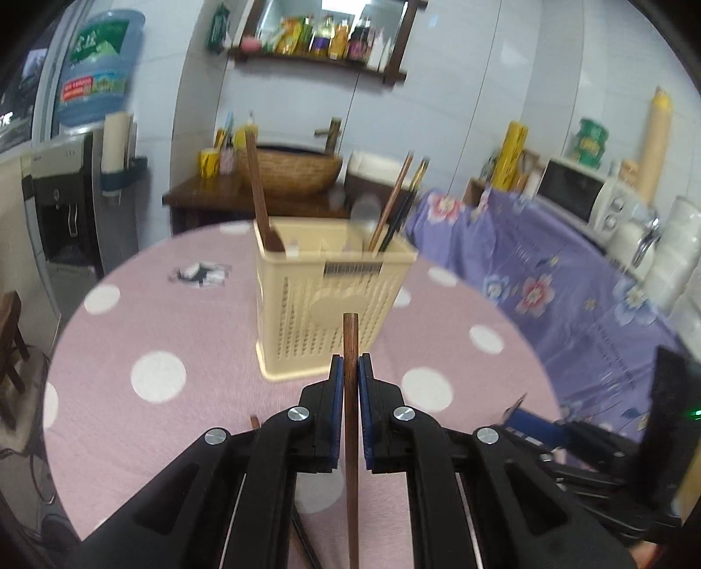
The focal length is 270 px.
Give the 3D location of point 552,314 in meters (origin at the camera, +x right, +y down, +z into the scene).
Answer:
(0.624, 0.063, 0.663)

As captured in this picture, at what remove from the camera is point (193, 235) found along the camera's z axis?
48.8 cm

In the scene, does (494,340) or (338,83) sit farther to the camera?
(338,83)

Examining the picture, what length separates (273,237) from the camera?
18.4 cm

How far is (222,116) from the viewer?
2.946ft

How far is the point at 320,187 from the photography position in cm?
84.3

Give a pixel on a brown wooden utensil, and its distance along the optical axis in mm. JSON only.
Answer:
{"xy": [259, 197], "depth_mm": 215}

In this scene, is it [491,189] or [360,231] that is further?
[491,189]

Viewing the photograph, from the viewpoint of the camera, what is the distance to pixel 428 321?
0.435m

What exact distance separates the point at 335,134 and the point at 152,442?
1138mm

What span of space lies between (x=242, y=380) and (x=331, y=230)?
0.611ft

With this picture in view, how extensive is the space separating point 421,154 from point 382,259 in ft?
3.784

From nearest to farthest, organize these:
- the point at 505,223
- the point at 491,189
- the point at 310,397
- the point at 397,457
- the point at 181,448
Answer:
1. the point at 397,457
2. the point at 310,397
3. the point at 181,448
4. the point at 505,223
5. the point at 491,189

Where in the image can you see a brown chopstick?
(352, 420)

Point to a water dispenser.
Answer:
(66, 210)

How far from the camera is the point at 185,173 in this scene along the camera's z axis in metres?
0.796

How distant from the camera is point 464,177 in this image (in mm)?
1223

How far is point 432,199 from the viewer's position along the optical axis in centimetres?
86.0

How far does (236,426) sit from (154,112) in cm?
94.2

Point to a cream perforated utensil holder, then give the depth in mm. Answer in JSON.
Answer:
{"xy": [333, 302], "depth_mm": 237}

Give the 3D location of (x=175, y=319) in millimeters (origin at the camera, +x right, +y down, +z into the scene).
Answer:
(-235, 34, 303)
